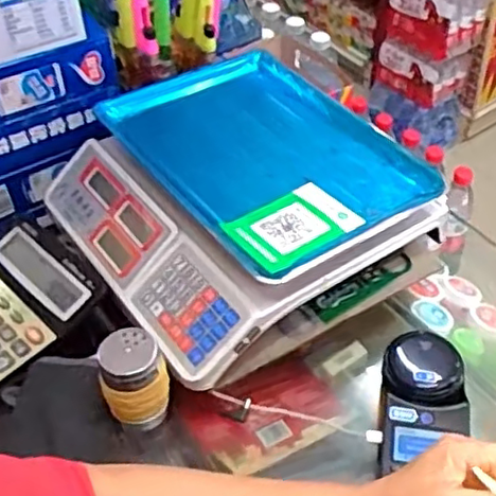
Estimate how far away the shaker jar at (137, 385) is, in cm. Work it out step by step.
Opposite edges: (133, 327), (133, 429)
Actual size: about 8.9 cm
Size in pixels = 429 - 327 = 102 px
Focal length: about 690 px
Distance from the camera = focal length * actual size / size in pixels = 690 * 8.9 / 102 = 60.2 cm
